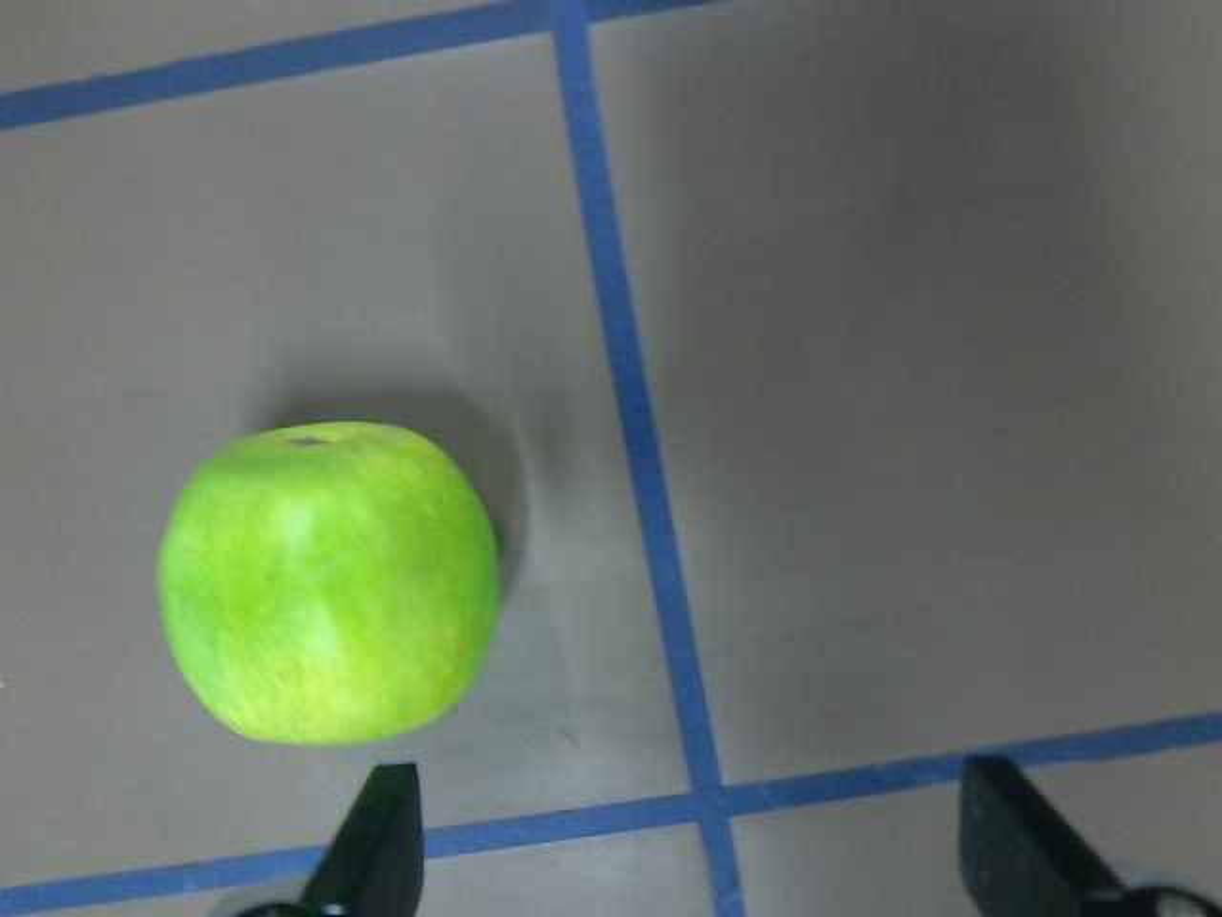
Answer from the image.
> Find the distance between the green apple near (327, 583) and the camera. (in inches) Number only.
8.1
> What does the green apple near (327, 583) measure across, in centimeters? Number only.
8.1
